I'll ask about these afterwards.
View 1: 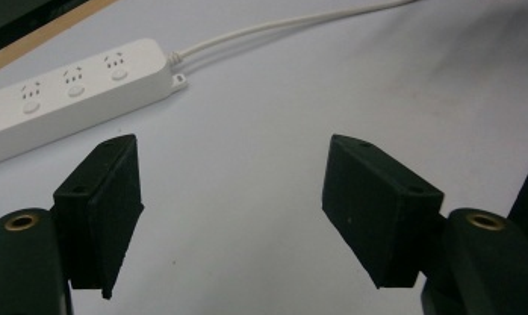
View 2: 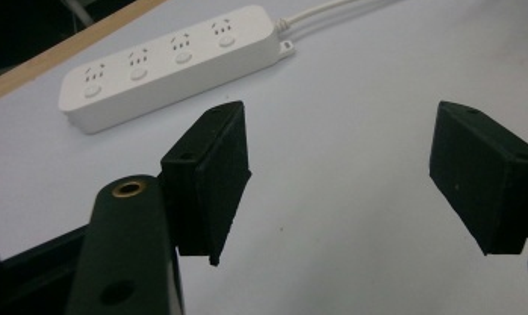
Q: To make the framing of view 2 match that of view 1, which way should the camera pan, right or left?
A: right
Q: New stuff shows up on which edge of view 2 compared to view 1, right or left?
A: left
